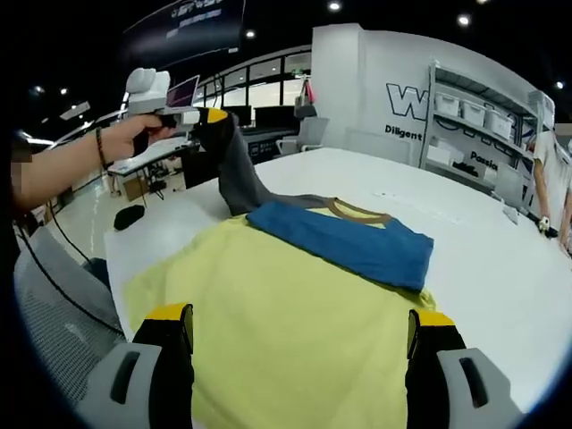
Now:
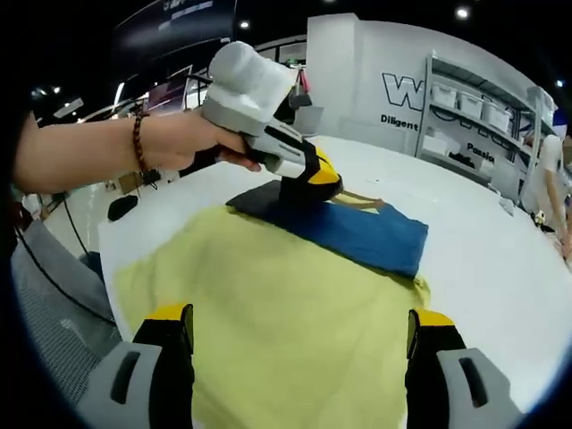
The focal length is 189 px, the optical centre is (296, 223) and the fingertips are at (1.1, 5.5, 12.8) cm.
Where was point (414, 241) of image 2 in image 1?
[420, 256]
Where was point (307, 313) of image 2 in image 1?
[315, 327]
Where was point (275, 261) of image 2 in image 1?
[284, 275]
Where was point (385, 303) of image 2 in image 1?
[392, 318]
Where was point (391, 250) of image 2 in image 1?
[398, 265]
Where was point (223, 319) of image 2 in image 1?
[232, 330]
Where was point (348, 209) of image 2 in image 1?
[354, 224]
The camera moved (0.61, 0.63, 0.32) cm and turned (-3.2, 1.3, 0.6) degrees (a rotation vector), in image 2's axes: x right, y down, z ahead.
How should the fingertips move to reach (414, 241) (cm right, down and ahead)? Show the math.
Same point in image 1: (420, 256)
Lens distortion: too large to triangulate
Depth by eye ≈ 24.5 cm
Right of the camera ≈ 17.8 cm
Down from the camera ≈ 2.8 cm
Offset = (right, down, depth) - fingertips = (17.8, 2.8, 24.5) - (1.1, 5.5, 12.8) = (16.7, -2.7, 11.7) cm
Between the fingers? no
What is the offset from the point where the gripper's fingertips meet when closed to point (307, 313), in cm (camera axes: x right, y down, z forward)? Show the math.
Same point in image 1: (315, 327)
Lens distortion: too large to triangulate
Depth by eye ≈ 16.8 cm
Right of the camera ≈ 1.0 cm
Down from the camera ≈ 8.7 cm
Offset = (right, down, depth) - fingertips = (1.0, 8.7, 16.8) - (1.1, 5.5, 12.8) = (-0.1, 3.2, 4.0) cm
Between the fingers? no
